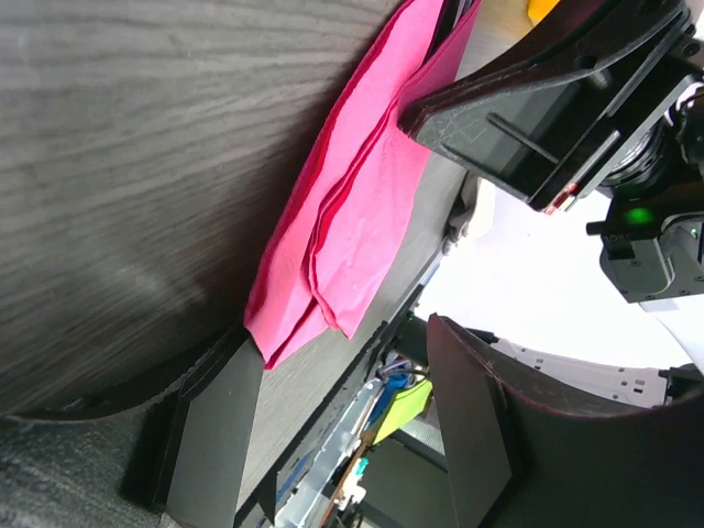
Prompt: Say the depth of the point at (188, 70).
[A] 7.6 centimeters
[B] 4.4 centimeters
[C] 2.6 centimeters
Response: A

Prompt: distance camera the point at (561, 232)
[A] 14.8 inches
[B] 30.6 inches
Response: B

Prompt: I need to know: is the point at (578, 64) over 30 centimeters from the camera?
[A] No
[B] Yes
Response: A

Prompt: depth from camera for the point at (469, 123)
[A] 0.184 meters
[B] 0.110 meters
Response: A

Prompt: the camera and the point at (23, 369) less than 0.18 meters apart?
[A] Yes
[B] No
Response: A

